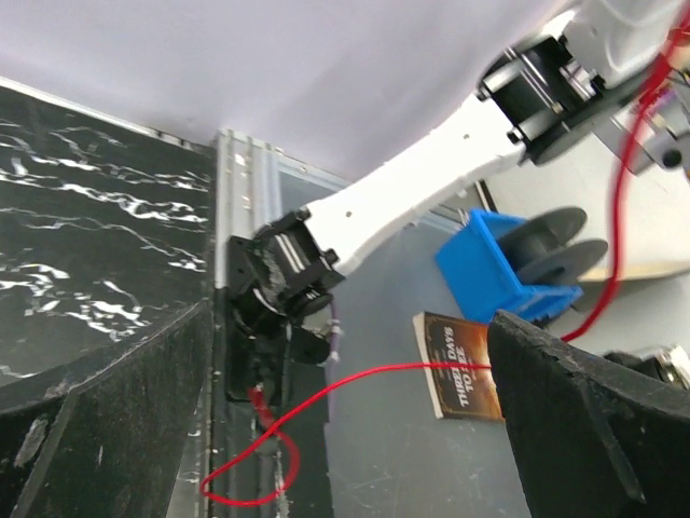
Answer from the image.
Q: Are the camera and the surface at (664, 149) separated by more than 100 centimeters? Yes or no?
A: No
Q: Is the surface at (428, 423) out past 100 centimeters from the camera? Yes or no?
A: No
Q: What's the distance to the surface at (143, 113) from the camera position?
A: Somewhere near 60.4 centimeters.
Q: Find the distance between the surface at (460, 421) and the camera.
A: About 60.8 centimeters from the camera.
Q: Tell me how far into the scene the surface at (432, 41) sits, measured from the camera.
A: It's roughly 59.7 centimeters from the lens.
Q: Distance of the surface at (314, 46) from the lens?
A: Looks like 57.7 centimeters.
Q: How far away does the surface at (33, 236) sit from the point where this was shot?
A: 42.8 centimeters, roughly.
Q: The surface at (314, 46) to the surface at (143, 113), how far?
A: 23.5 centimeters
